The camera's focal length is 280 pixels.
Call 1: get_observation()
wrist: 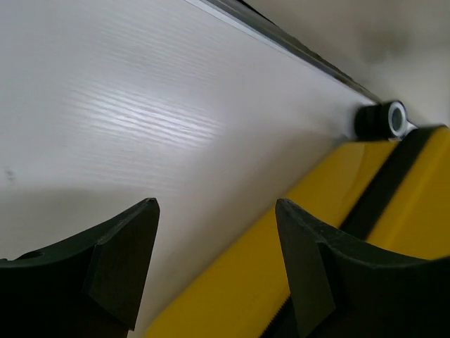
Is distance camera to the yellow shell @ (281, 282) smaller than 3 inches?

no

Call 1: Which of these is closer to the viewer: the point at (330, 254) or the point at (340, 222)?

point at (330, 254)

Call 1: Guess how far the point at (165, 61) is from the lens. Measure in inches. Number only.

8.3

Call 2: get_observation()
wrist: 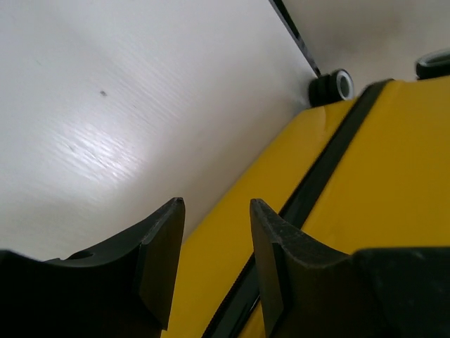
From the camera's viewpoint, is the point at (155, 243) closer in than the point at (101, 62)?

yes

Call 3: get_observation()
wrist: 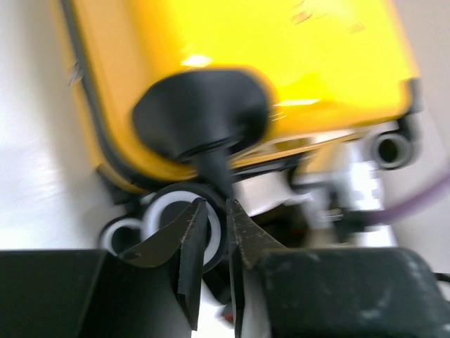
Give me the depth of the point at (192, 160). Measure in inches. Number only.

6.8

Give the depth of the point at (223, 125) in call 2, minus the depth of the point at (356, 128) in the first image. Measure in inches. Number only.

-3.9

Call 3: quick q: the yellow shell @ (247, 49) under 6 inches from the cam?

no

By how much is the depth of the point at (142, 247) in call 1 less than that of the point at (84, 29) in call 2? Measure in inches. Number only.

3.0

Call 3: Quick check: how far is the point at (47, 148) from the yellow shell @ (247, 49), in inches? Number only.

9.5

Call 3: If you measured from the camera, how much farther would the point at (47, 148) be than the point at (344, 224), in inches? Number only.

5.7

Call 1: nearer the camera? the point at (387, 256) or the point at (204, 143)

point at (387, 256)

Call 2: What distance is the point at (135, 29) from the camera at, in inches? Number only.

8.9

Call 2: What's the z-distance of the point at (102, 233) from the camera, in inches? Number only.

8.2

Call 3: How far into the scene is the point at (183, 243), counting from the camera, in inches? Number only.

3.3

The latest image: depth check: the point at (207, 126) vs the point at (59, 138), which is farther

point at (59, 138)

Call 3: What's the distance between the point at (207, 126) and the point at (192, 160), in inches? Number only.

1.0

